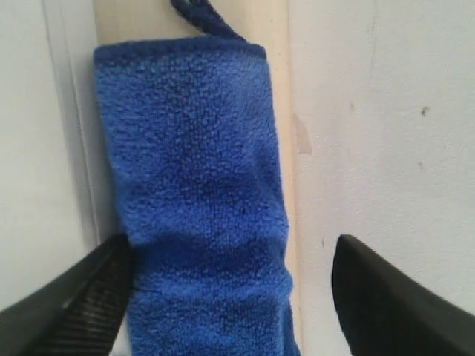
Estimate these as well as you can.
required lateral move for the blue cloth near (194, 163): left
